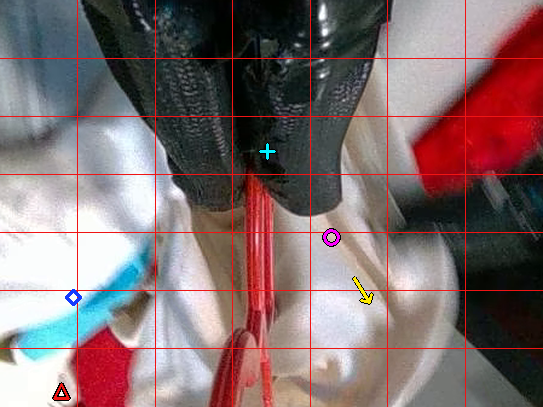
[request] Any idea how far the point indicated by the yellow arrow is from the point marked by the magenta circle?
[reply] Somewhere around 2.9 centimetres.
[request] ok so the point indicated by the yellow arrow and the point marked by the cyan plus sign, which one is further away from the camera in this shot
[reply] I'd go with the point indicated by the yellow arrow.
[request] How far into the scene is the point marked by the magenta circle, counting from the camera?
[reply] Roughly 18.0 centimetres.
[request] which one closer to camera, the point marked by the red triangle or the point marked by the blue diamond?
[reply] The point marked by the blue diamond is nearer the lens.
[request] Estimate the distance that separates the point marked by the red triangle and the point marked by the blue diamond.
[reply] Straight line: 25.5 centimetres.
